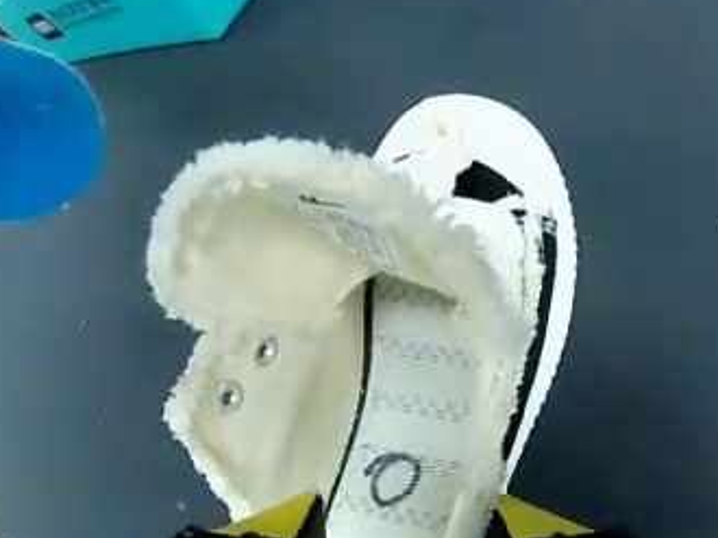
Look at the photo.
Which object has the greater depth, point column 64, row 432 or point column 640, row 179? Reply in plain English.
Point column 64, row 432, it's more distant.

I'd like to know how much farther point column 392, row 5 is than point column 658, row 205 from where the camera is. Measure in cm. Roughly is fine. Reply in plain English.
10 centimetres behind.

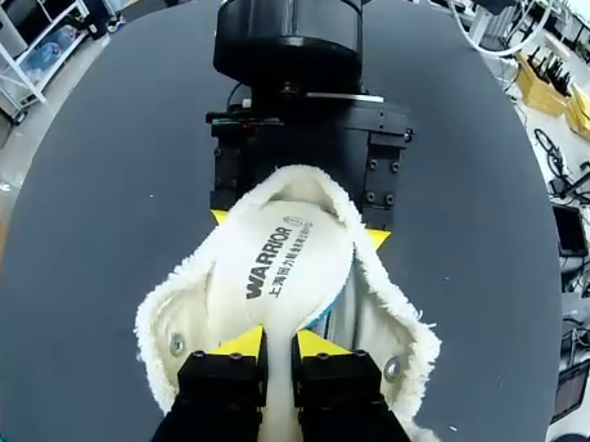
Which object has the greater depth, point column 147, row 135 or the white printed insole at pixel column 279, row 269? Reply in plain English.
Point column 147, row 135, it's more distant.

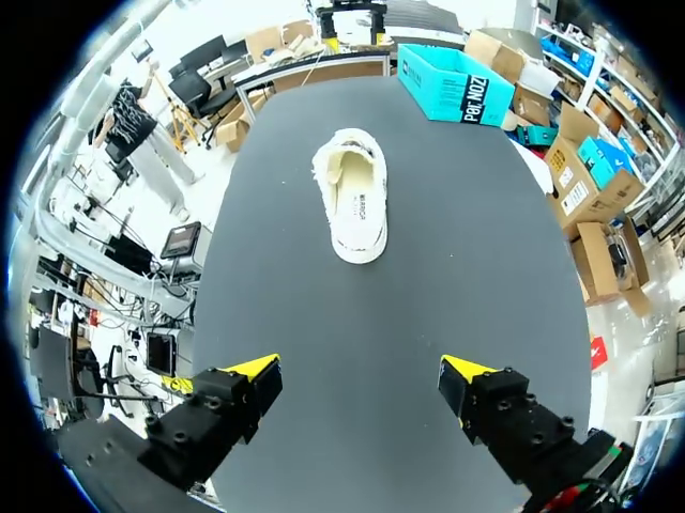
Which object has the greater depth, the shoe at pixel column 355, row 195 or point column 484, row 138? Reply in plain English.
Point column 484, row 138, it's more distant.

